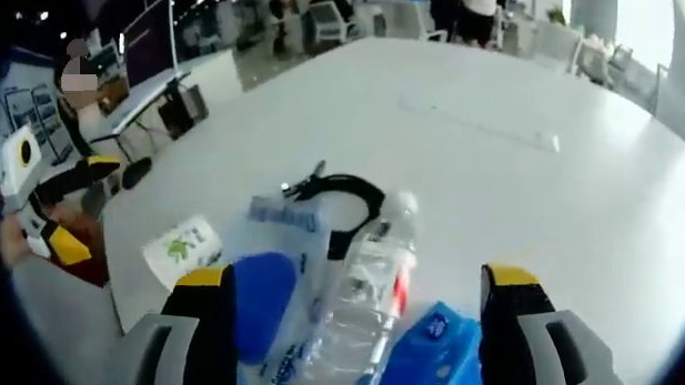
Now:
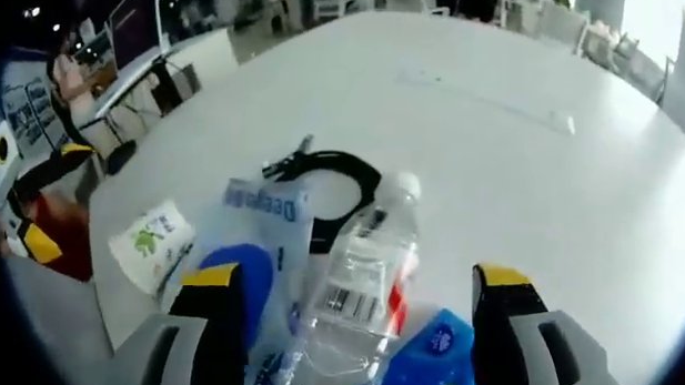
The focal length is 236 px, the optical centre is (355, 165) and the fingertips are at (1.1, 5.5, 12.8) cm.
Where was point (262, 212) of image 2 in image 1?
[285, 225]
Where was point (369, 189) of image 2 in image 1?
[375, 206]
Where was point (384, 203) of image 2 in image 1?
[388, 216]
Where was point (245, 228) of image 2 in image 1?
[269, 238]
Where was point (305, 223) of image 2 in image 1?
[324, 234]
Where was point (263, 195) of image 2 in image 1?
[287, 211]
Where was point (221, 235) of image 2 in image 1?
[246, 245]
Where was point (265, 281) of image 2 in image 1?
[289, 282]
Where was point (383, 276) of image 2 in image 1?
[388, 271]
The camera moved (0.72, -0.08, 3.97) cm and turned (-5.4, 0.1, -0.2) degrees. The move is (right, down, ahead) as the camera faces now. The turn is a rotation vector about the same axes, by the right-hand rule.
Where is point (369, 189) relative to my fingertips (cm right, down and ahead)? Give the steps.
In image 1: (375, 206)
Lens distortion: small
Corrected for the turn = (375, 206) rotated by (5.4, -0.1, 0.2) degrees = (374, 183)
Shift in y = 183 - 189 = -6 px, too small to triangulate
Depth by eye ~ 20.2 cm
Right of the camera = (x - centre x) * depth / focal length = (369 - 355) * 20.2 / 236 = 1.2 cm
Down from the camera = (y - centre y) * depth / focal length = (189 - 165) * 20.2 / 236 = 2.1 cm
Offset = (right, down, depth) - fingertips = (1.2, 2.1, 20.2) - (1.1, 5.5, 12.8) = (0.1, -3.4, 7.4) cm
Between the fingers? no
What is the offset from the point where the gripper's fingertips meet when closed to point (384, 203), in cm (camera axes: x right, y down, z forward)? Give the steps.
In image 1: (388, 216)
Lens distortion: too large to triangulate
Depth by eye ~ 15.3 cm
Right of the camera = (x - centre x) * depth / focal length = (384 - 355) * 15.3 / 236 = 1.9 cm
Down from the camera = (y - centre y) * depth / focal length = (203 - 165) * 15.3 / 236 = 2.5 cm
Offset = (right, down, depth) - fingertips = (1.9, 2.5, 15.3) - (1.1, 5.5, 12.8) = (0.8, -3.0, 2.5) cm
Between the fingers? no
